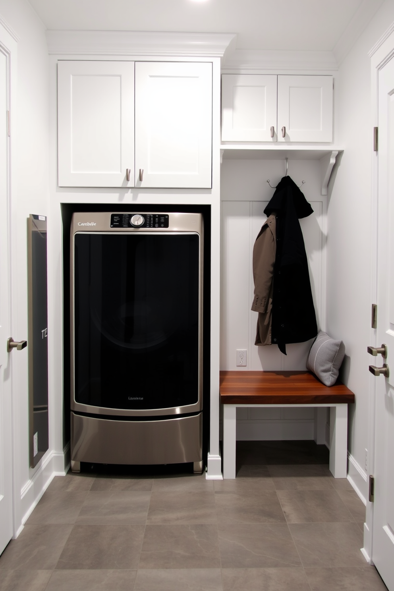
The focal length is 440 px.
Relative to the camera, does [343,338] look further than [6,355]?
Yes

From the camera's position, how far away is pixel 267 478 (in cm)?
254

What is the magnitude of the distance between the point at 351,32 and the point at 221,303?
1.72 m

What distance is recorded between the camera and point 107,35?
2398mm

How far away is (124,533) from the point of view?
202cm

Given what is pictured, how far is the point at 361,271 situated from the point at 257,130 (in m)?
1.07

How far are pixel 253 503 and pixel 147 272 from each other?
1.35 m

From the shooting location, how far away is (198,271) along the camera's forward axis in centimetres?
248

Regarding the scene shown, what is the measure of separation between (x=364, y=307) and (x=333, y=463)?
0.96m

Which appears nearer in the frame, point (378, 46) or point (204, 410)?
point (378, 46)

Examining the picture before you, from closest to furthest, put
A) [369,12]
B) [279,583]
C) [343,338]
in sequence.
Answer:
[279,583] < [369,12] < [343,338]

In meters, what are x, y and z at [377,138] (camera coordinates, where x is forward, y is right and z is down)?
(1.77, 0.73, -0.63)

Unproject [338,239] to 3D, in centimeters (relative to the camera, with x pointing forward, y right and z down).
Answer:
(271, 88, -35)

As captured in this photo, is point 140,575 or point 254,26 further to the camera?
point 254,26

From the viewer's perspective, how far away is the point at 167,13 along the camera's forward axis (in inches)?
87.4

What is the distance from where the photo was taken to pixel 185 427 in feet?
8.28

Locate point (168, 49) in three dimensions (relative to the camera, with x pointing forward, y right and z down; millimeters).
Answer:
(2434, -156, -1367)

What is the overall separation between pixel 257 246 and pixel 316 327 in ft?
2.15

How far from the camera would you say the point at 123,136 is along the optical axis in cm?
244

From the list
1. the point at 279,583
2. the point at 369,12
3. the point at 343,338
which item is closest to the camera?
the point at 279,583

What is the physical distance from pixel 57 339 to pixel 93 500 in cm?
89

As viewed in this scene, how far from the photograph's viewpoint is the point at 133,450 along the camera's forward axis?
2510 mm

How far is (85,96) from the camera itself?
7.98 ft
